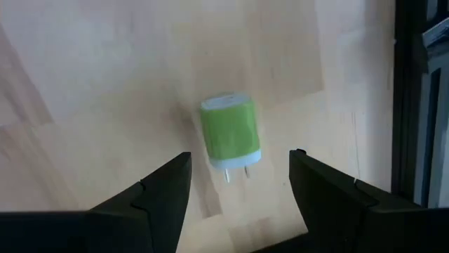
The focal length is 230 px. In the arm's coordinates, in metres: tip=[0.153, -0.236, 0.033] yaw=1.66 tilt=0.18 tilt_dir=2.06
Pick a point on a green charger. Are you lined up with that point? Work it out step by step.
Green charger: pixel (230, 131)
Going straight down, the gripper lands at: (235, 146)
Gap right in the picture ≈ -0.003 m
Gap up in the picture ≈ 0.009 m
Picture right, in the arm's axes = (cos(yaw), sin(yaw)) = (cos(1.66), sin(1.66)) = (-0.089, 0.996)
Picture up, in the arm's axes = (-sin(yaw), cos(yaw)) = (-0.996, -0.089)
Move = gap right · picture right + gap up · picture up = -0.003 · (-0.089, 0.996) + 0.009 · (-0.996, -0.089) = (-0.009, -0.004) m
Target = tip + move = (0.153, -0.236) + (-0.009, -0.004) = (0.144, -0.240) m
Distance to move = √((-0.009)² + (-0.004)²) = 0.010 m
Lined up (within 0.02 m)? 0.010 < 0.02, so yes
